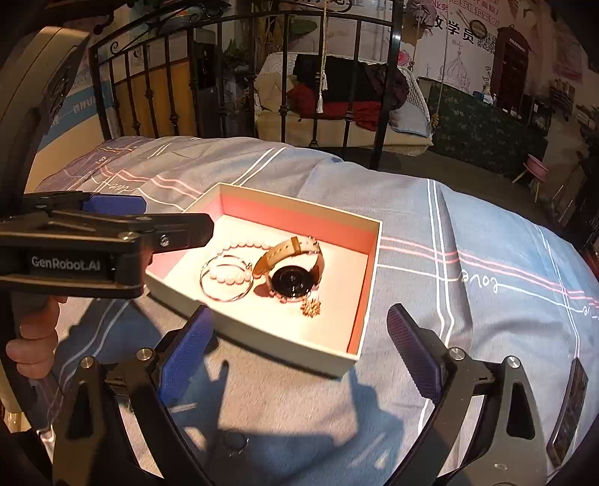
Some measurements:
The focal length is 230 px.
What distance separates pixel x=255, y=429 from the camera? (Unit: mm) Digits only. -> 120
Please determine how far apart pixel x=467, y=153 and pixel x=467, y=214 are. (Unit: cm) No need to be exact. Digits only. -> 219
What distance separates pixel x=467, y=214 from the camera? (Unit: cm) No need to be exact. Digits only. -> 31
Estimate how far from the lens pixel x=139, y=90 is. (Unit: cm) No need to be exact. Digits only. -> 63
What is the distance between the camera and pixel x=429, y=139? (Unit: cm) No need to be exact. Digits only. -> 109
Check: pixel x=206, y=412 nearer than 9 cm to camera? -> No
